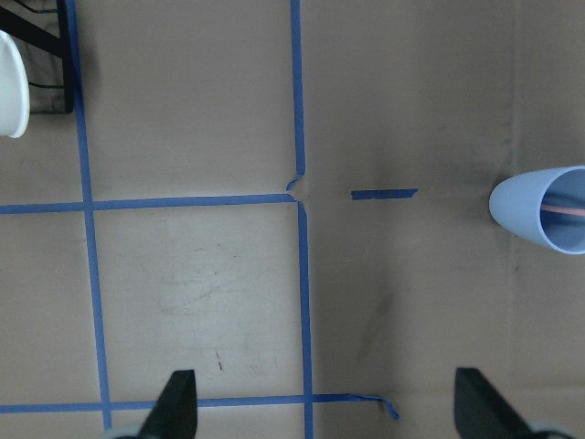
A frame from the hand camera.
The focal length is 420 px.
The pale-pink chopstick is located 38 centimeters from the end effector's fingertips.
